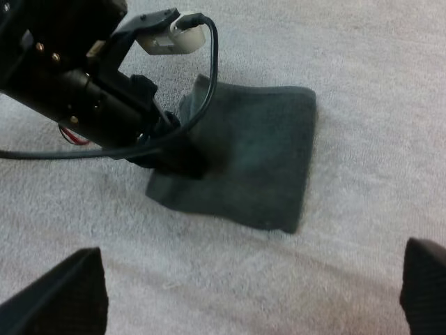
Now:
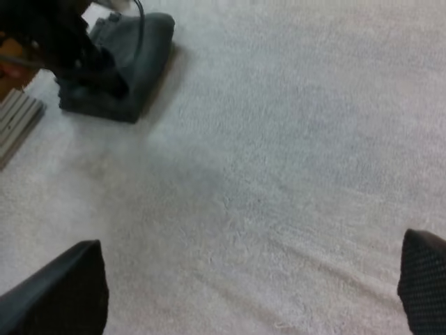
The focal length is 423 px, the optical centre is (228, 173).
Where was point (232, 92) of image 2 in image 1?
hidden
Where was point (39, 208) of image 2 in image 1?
out of view
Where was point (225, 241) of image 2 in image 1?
[107, 210]
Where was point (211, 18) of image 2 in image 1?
out of view
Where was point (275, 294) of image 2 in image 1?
[163, 256]
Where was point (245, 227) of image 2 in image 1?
[127, 194]
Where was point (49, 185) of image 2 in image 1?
out of view
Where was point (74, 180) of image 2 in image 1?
out of view
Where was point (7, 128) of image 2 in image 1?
out of view
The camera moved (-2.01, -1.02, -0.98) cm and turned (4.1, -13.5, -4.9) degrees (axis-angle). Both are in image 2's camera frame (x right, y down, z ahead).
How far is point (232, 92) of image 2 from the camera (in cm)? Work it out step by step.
Match in image 1: hidden, so can't triangulate
Depth ≈ 55.6 cm
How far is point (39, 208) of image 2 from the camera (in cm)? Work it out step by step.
Match in image 1: out of view, so can't triangulate
Depth ≈ 57.6 cm
